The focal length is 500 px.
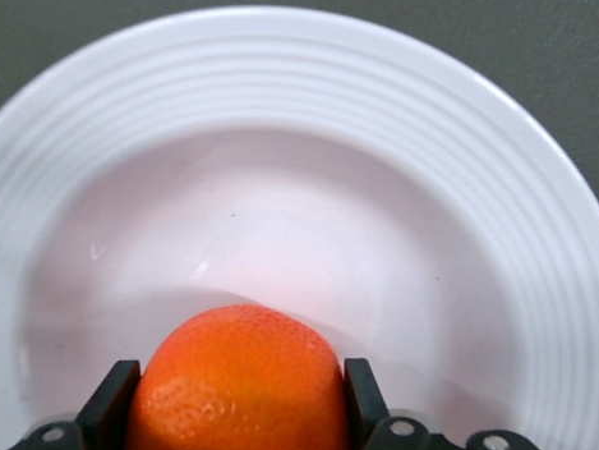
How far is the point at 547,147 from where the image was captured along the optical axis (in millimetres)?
136

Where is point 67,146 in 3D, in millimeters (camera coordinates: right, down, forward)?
(-69, -23, 143)

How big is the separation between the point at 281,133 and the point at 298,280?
0.05m

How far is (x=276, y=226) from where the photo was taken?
0.16 m

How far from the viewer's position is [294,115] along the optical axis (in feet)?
0.46

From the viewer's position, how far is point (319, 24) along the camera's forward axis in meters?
0.13

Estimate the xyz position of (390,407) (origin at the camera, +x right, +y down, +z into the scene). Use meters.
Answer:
(0.031, 0.064, 0.176)

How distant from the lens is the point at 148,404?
0.421 feet

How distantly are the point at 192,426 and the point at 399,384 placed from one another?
0.08 meters

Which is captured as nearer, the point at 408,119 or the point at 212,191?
the point at 408,119

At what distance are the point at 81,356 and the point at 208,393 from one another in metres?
0.07

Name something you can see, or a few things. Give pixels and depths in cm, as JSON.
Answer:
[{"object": "orange", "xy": [238, 411], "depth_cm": 12.3}, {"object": "plate", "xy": [285, 109], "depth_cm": 14.0}]

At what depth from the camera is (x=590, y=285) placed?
0.475ft

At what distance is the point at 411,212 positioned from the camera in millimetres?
152

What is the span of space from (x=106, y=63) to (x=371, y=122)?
0.07 meters

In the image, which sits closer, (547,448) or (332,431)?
(332,431)

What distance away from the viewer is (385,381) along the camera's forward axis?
6.83 inches
